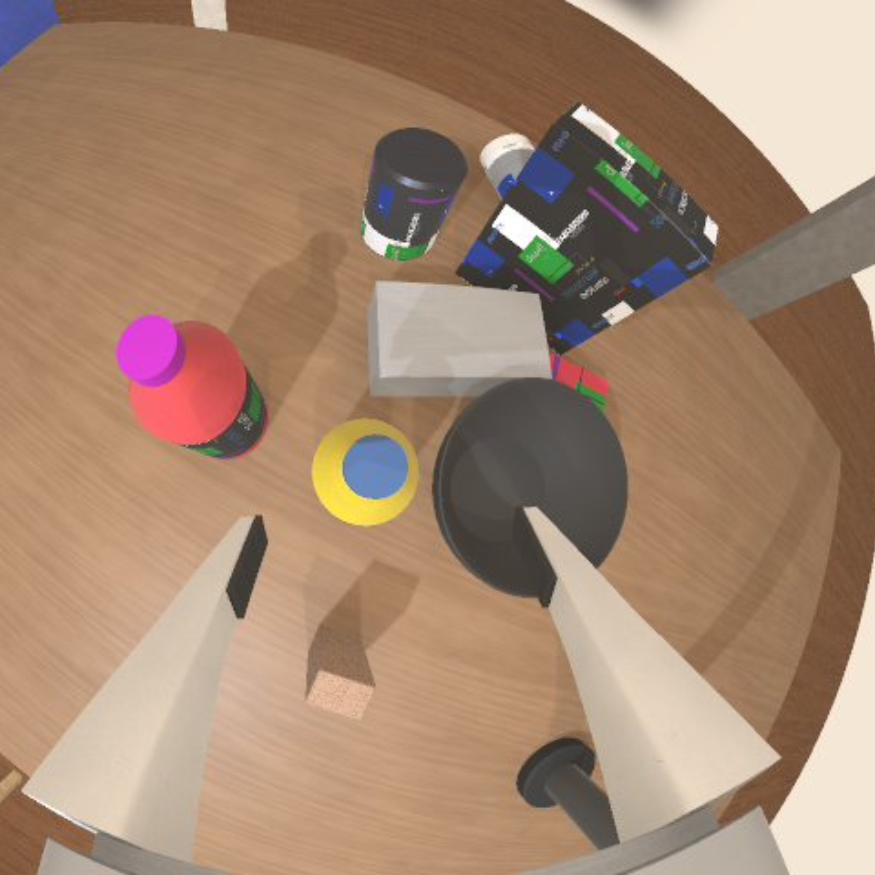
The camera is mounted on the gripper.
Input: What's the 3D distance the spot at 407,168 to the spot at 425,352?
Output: 14.0 centimeters.
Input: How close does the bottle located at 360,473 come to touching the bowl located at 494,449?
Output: 1.7 centimeters.
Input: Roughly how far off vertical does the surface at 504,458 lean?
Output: 90°.
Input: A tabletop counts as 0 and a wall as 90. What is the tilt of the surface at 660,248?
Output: 90°.
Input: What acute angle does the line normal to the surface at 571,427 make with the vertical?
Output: 70°.
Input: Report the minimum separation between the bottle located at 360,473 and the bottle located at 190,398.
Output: 5.0 centimeters.
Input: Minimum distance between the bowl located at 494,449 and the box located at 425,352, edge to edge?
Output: 0.8 centimeters.
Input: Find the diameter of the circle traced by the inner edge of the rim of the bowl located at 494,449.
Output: 15.2 centimeters.
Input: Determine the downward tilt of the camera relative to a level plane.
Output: 72°.
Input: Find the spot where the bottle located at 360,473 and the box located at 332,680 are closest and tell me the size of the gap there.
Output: 9.3 centimeters.
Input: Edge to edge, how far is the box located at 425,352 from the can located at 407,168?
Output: 5.5 centimeters.
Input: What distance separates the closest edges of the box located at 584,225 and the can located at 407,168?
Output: 3.3 centimeters.
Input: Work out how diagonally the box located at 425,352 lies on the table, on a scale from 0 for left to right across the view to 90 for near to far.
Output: 4°.
